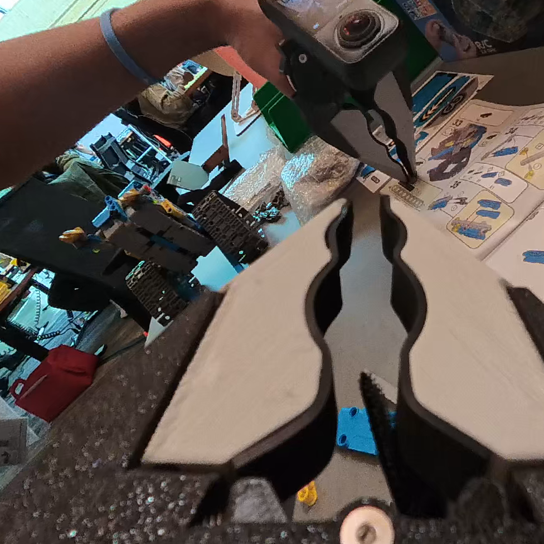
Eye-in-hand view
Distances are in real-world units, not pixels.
Next, the distance between point 33,45 and point 531,253.
My estimate is 366 millimetres.
Report the depth value at point 391,456.
Around 231 millimetres.
what depth is point 135,384 at
Roughly 83 millimetres.
Tell me how far into the scene point 531,253 sits, measured from the camera.
About 222 millimetres.
Identify the one closer to the camera: point 33,45 or point 333,414.
Point 333,414 sits closer.
Tell me the distance between the camera and point 192,134.
Close to 2966 millimetres.
Estimate how far from the lens point 409,539 is.
The depth is 50 millimetres.
